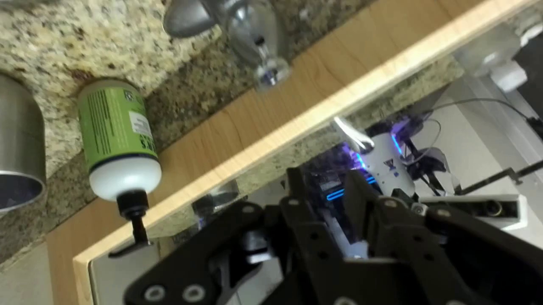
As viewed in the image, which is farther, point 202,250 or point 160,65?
point 160,65

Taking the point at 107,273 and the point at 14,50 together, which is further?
the point at 107,273

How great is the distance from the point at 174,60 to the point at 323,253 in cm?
32.4

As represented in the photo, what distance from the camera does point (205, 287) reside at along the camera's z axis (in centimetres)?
8.3

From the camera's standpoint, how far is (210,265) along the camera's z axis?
0.09m

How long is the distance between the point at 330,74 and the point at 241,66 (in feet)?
0.32

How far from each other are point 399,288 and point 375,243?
48 millimetres

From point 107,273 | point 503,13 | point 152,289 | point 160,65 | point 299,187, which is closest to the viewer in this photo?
point 152,289

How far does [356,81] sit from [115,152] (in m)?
0.23

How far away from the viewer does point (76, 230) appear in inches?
16.26

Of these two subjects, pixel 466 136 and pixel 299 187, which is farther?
pixel 466 136

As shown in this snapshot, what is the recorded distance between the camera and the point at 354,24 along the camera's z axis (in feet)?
0.90

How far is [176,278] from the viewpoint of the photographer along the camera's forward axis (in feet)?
0.28

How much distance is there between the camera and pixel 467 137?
5.129ft

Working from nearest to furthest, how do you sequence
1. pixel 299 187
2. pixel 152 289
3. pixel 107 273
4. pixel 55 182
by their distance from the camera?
pixel 152 289 → pixel 299 187 → pixel 107 273 → pixel 55 182

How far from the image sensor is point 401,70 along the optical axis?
26.1 cm

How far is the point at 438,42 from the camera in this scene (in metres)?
0.25

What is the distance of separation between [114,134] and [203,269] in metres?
0.26

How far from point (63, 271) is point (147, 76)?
0.28 m

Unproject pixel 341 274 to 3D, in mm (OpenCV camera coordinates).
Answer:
(18, 31, 79)

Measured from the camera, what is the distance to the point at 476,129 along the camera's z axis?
155.7cm

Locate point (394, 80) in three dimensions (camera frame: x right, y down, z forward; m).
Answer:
(0.107, -0.064, 0.271)

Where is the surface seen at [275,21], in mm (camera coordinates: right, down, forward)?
(4, -105, 245)
